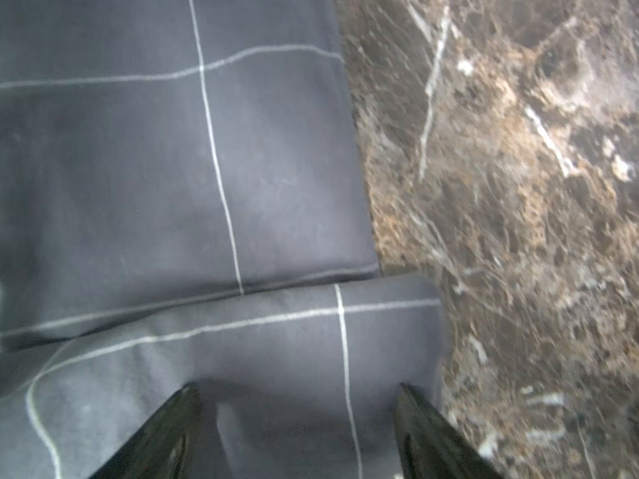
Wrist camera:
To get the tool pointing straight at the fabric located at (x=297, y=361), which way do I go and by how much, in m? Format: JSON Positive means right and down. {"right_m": 0.001, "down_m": -0.005}
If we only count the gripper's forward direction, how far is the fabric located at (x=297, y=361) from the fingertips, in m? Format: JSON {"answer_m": 0.010}
